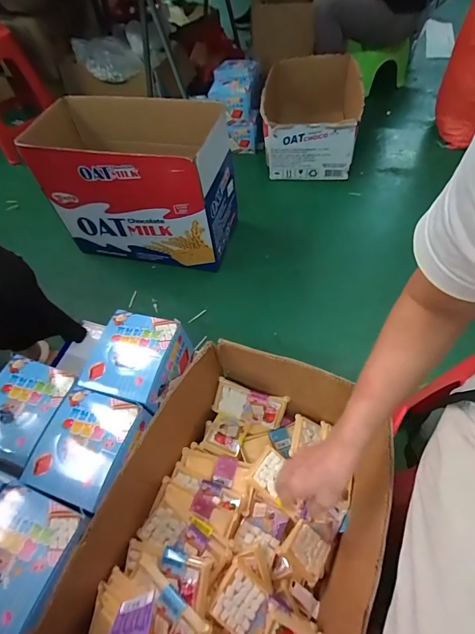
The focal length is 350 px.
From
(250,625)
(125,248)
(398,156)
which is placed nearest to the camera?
(250,625)

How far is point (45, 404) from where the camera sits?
0.618 meters

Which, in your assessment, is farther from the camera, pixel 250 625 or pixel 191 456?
pixel 191 456

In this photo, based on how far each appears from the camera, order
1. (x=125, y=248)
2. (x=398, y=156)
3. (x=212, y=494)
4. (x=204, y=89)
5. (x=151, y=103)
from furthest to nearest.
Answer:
(x=204, y=89) → (x=398, y=156) → (x=125, y=248) → (x=151, y=103) → (x=212, y=494)

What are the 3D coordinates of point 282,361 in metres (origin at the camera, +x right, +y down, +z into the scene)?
(0.073, 0.072, 0.569)

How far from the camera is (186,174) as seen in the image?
926mm

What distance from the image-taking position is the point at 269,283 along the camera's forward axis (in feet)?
4.141

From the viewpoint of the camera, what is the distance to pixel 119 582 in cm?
50.6

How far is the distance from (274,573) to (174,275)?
0.944 m

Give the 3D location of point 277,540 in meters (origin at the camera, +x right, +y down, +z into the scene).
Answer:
(0.064, 0.360, 0.567)

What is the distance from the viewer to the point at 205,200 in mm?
1015

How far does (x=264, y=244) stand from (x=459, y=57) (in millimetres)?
1114

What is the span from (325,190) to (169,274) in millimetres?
744

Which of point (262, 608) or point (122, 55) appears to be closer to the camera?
point (262, 608)

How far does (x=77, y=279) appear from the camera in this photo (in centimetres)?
130.6

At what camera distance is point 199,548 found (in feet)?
1.725

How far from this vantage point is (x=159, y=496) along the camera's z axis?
59.0 centimetres

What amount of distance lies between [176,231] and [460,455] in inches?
38.25

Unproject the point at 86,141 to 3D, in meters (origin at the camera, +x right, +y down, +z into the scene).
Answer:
(-0.535, -0.619, 1.245)

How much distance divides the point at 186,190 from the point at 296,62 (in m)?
0.931

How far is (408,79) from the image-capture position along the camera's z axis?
6.221 feet

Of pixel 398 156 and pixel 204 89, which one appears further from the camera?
pixel 204 89

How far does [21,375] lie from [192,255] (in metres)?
0.681
